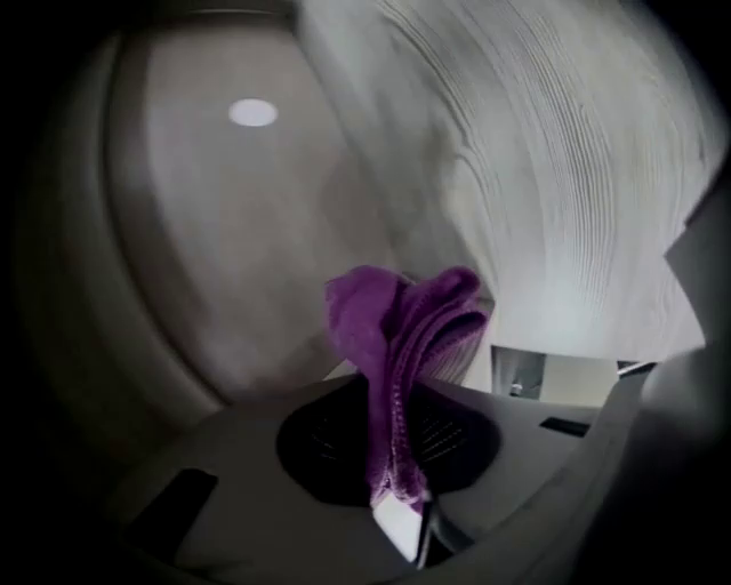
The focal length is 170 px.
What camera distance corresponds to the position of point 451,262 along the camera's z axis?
0.181 m

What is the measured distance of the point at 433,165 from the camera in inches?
5.37

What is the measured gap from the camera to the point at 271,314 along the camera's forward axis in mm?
142

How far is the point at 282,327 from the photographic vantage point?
0.486 feet

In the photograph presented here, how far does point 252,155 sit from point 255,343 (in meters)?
0.176

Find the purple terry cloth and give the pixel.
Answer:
[402, 343]

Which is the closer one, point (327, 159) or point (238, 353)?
point (238, 353)

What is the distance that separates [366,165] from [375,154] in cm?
1.8

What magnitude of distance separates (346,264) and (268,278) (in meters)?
0.085

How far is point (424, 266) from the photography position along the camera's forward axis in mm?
207

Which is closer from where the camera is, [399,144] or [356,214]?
[399,144]

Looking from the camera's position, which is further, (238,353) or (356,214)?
(356,214)

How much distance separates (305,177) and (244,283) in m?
0.125

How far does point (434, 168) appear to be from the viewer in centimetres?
13.8

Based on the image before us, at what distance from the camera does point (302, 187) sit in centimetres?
15.7

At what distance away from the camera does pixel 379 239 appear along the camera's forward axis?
8.89 inches

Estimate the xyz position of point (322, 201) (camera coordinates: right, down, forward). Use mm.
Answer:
(-51, -98, 172)

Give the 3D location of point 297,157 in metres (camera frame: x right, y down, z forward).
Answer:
(-0.077, -0.144, 0.150)
